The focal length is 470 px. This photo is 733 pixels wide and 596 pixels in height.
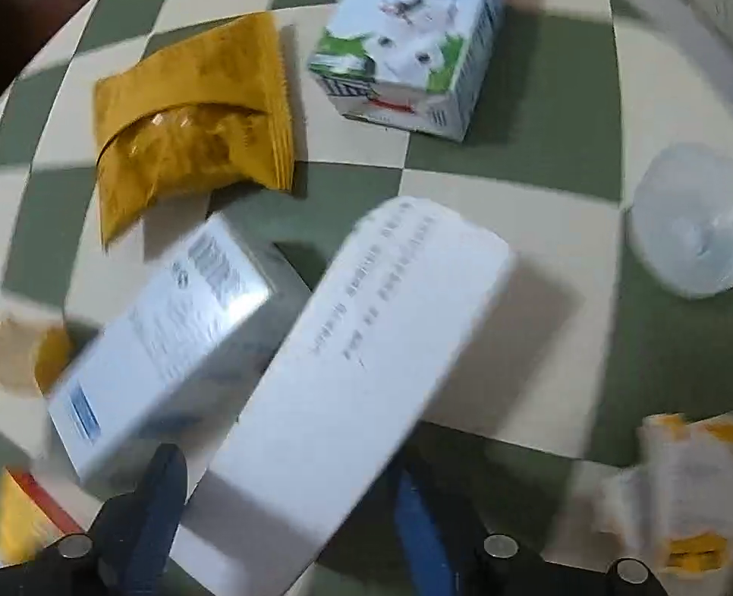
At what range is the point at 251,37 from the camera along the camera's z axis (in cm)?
16.1

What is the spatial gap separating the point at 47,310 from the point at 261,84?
15.0 cm

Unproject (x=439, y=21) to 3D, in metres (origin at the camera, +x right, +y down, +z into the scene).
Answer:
(0.025, -0.082, 0.122)

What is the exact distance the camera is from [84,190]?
197 millimetres

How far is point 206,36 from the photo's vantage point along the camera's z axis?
0.149 m

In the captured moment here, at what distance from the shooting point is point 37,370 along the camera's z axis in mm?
153

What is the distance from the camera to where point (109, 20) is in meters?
0.219

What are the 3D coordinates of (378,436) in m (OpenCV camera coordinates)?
(0.003, 0.029, 0.096)

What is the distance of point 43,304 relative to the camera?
0.194m

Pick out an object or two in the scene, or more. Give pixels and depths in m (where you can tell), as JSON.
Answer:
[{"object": "crumpled white-and-yellow wrapper", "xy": [700, 496]}, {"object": "gold wrapper", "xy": [199, 116], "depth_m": 0.142}, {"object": "white carton", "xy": [169, 351], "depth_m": 0.127}, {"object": "upright milk carton", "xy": [412, 25], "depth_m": 0.124}, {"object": "clear round lid", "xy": [696, 230]}, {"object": "peel", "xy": [21, 355], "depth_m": 0.169}]

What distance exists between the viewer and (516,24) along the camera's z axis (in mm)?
148

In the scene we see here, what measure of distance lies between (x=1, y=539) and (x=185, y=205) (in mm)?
202

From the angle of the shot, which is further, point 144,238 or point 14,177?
point 14,177

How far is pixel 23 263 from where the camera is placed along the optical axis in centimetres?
20.5

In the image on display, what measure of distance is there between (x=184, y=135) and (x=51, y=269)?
4.68 inches

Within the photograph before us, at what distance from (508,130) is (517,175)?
0.053 feet

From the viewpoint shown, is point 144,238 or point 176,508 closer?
point 176,508

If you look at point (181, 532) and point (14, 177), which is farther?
point (14, 177)
